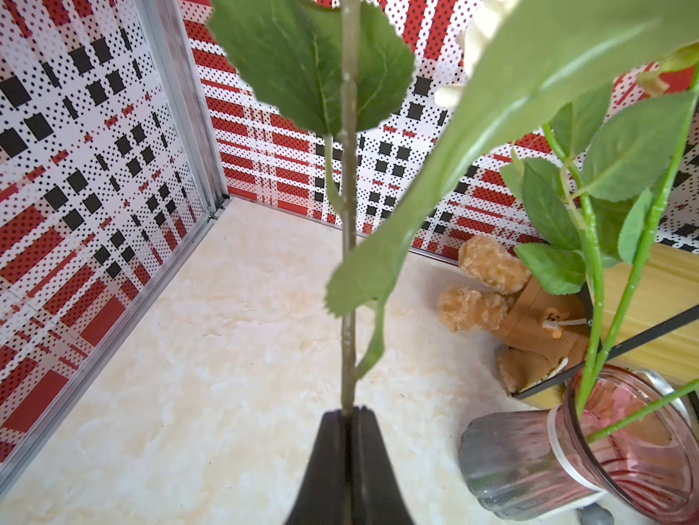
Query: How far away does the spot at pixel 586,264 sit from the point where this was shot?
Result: The spot at pixel 586,264 sits about 190 mm away.
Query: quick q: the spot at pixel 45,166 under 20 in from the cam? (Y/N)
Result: Y
